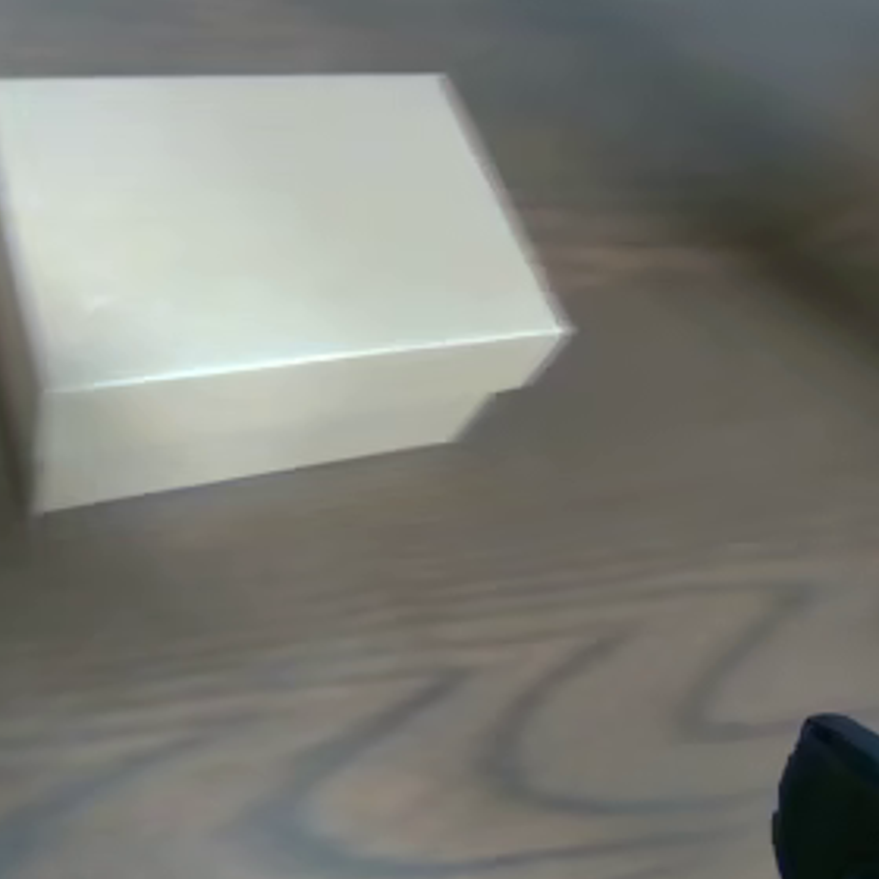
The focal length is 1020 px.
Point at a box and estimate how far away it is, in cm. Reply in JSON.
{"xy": [271, 306], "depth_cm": 35.1}
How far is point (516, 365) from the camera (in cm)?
40.3
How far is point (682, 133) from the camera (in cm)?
63.2
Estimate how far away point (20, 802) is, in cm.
35.1
